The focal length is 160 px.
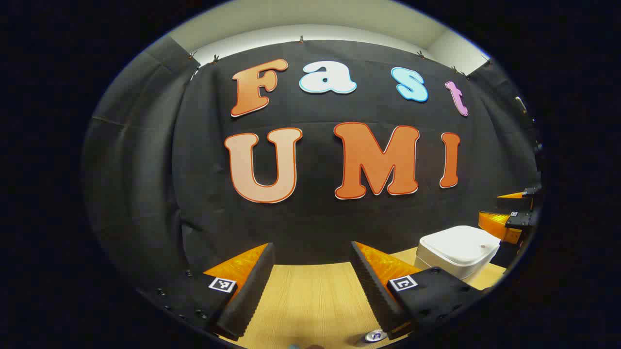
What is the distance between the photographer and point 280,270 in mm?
482

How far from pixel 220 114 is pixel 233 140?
0.511 feet

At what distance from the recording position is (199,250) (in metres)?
0.44

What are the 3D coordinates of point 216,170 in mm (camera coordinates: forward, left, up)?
(508, 357, 29)

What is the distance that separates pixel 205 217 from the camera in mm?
482

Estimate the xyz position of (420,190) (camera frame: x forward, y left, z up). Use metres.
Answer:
(0.505, -0.436, -0.057)

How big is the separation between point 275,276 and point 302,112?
66.4cm

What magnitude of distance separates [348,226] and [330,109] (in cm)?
46.5

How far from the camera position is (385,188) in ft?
1.64

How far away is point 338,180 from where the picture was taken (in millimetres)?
500

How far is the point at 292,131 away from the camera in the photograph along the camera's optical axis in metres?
0.49

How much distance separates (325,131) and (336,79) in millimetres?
260

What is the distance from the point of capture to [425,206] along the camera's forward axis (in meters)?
0.51

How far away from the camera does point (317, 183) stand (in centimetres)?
50.3
